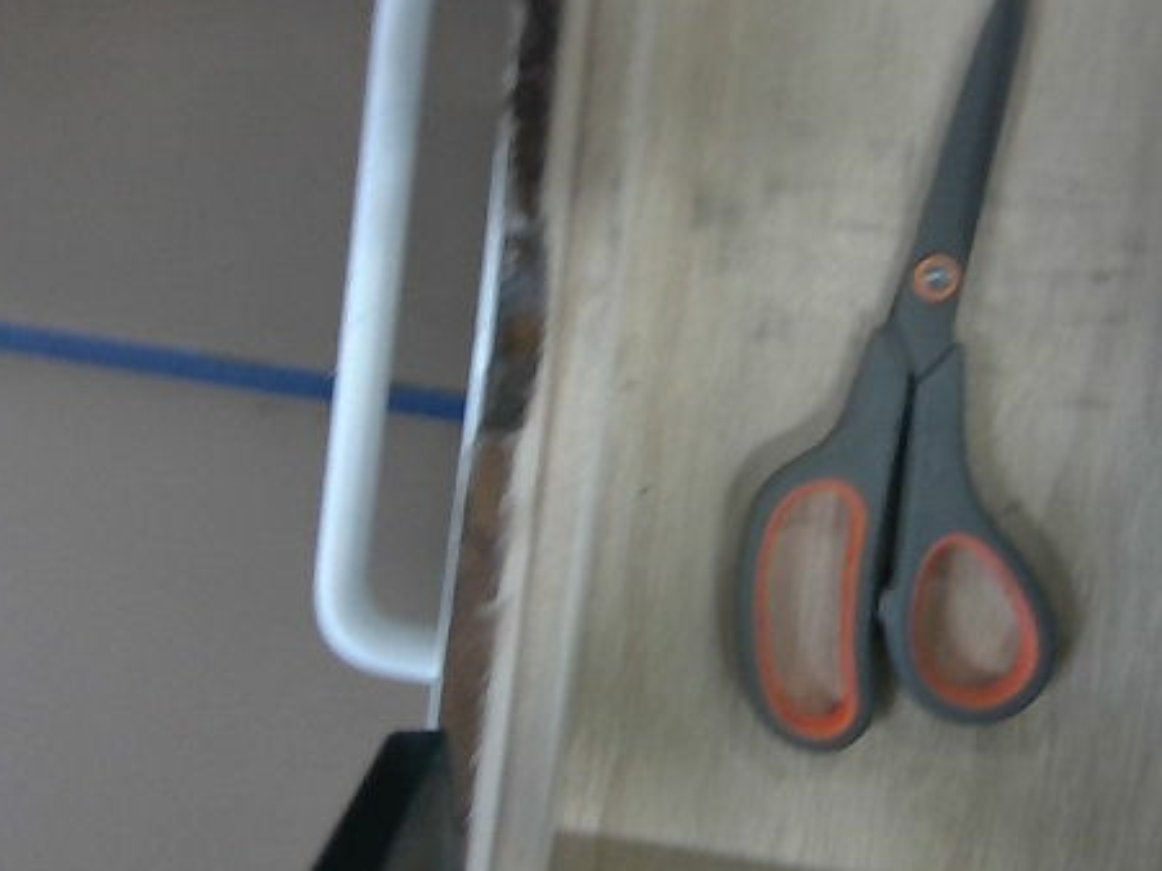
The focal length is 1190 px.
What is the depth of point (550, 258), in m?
0.24
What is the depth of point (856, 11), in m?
0.29
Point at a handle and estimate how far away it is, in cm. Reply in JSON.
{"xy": [962, 606], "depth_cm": 29.4}
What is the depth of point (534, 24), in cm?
22.3
